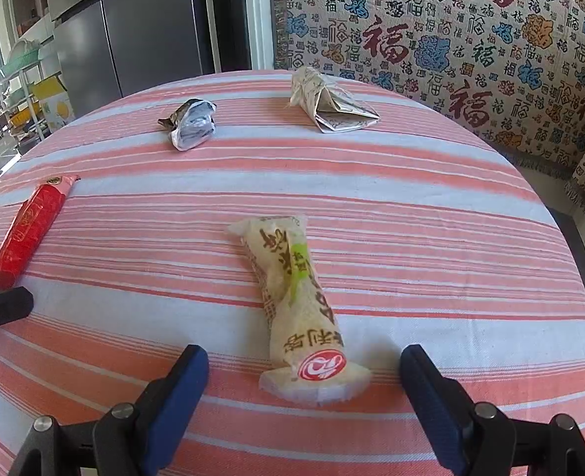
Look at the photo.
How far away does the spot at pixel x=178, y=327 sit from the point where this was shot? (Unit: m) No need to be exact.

The camera is 0.14m from the spot at pixel x=178, y=327.

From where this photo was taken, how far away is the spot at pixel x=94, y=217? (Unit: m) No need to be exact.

Estimated at 0.21m.

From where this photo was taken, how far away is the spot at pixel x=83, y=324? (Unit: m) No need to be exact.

I'd estimate 0.15m.

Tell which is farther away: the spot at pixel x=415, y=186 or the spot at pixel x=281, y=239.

The spot at pixel x=415, y=186 is deeper.

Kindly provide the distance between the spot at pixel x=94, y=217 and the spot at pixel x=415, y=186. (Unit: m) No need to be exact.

The distance is about 0.26m.

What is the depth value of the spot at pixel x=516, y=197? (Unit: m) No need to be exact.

Close to 0.22m.

